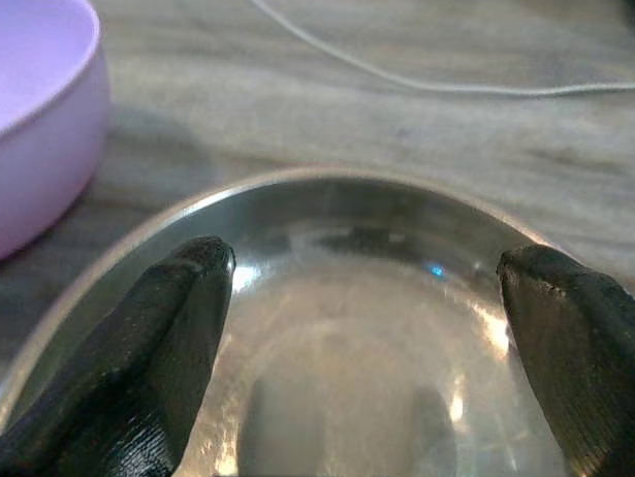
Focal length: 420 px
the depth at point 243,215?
13.3 cm
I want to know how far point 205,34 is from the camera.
25.0 cm
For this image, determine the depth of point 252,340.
13.0 cm
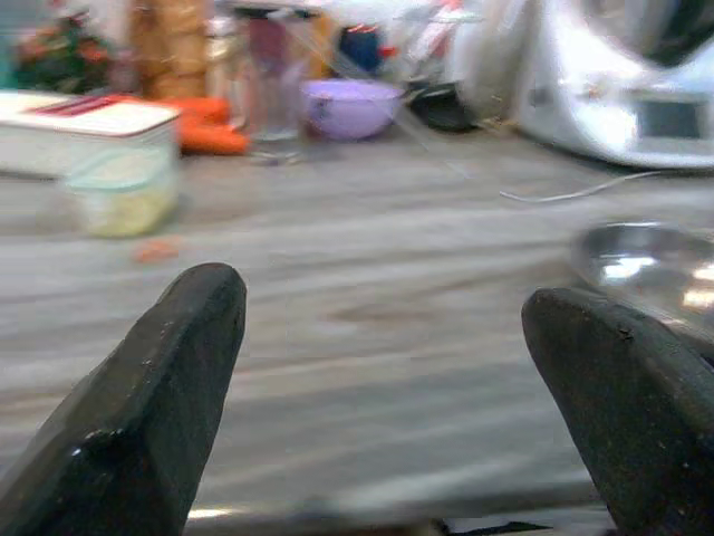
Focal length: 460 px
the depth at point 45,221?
37.3 cm
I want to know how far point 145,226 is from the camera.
35.0 cm
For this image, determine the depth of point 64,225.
36.8 cm
